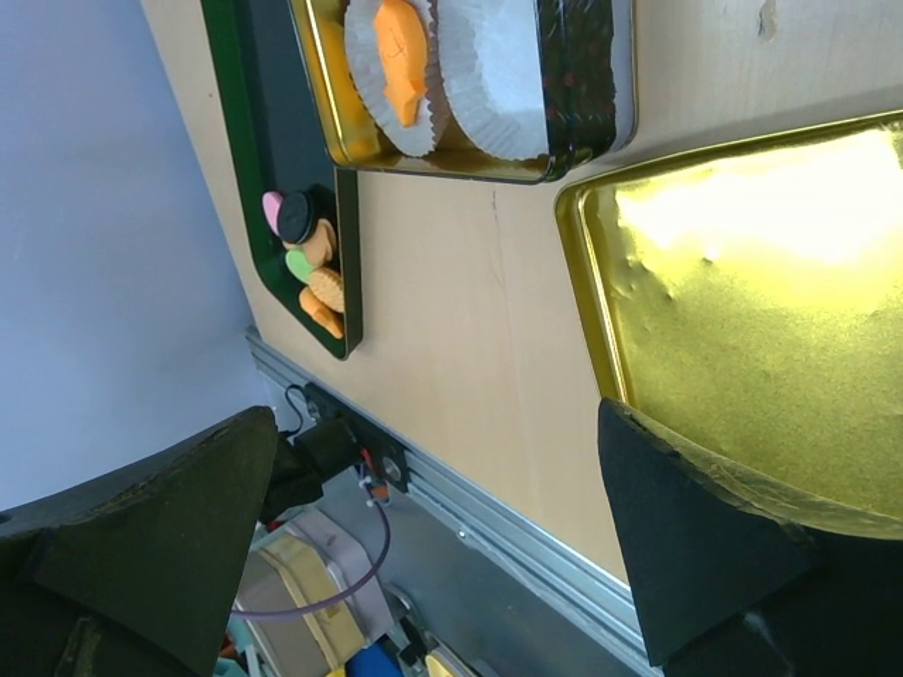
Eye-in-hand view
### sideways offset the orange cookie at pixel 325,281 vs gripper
10.5cm left

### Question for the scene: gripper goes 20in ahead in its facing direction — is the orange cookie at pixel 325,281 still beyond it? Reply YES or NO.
NO

